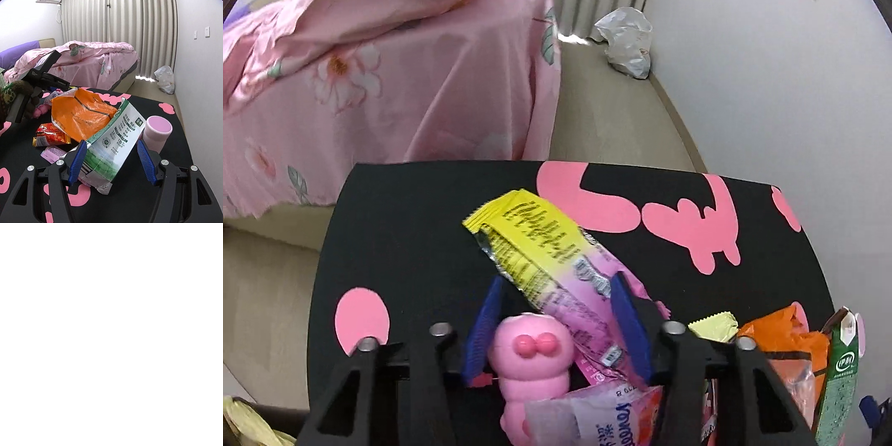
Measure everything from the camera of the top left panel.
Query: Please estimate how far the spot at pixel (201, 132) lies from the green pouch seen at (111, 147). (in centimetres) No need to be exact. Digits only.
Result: 71
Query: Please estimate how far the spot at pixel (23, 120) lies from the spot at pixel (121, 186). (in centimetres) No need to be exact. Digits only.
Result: 30
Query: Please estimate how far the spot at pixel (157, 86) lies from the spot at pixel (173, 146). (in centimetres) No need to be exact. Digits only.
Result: 175
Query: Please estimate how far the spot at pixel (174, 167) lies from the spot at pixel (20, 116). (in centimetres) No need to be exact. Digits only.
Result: 29
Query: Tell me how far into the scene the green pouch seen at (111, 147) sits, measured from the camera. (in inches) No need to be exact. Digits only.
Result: 6
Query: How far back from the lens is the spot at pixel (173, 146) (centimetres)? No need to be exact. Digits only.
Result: 20
